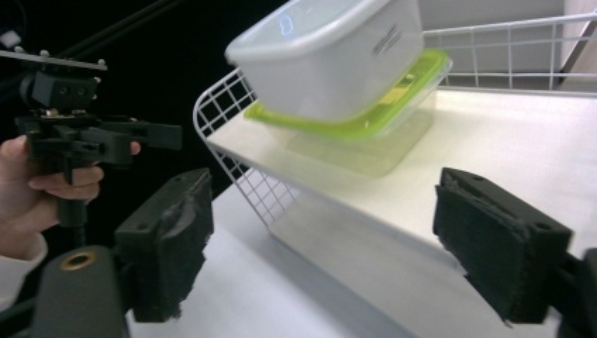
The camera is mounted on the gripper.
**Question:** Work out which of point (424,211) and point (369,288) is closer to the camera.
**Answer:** Point (424,211).

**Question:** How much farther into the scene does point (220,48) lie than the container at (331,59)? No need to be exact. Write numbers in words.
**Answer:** Ninety-eight centimetres.

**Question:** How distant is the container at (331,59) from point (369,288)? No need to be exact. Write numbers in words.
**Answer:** Twenty-nine centimetres.

